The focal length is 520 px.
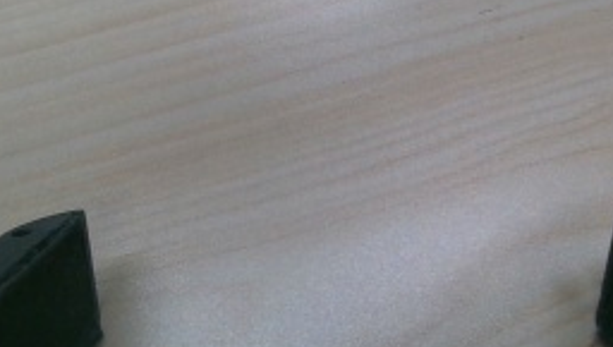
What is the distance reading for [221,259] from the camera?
11.3 cm

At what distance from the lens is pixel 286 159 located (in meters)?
0.125

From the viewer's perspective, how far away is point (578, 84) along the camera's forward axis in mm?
140

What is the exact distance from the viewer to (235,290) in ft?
0.362

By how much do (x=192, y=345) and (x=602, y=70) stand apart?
0.127 m

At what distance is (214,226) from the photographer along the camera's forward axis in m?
0.117

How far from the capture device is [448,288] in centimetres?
11.3

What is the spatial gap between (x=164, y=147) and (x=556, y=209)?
0.309 feet

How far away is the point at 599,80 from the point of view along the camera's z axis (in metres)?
0.141

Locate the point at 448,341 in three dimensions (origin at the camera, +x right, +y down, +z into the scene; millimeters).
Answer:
(30, 35, 107)

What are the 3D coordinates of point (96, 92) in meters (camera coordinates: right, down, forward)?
(-0.053, -0.021, 0.131)

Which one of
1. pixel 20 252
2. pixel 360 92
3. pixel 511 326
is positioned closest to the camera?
pixel 20 252

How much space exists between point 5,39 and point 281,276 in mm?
98

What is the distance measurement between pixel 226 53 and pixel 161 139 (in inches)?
1.18

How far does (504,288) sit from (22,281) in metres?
0.094

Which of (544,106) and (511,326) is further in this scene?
(544,106)

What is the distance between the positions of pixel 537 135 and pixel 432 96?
2.8cm

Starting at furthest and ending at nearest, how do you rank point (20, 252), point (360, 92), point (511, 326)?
point (360, 92) > point (511, 326) > point (20, 252)

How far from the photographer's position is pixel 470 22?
14.8cm

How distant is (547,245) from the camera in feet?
0.389

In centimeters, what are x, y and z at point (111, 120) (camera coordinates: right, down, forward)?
(-4.8, -1.3, 12.7)

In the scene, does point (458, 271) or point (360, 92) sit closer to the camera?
point (458, 271)

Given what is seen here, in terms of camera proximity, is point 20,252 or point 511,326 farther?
point 511,326
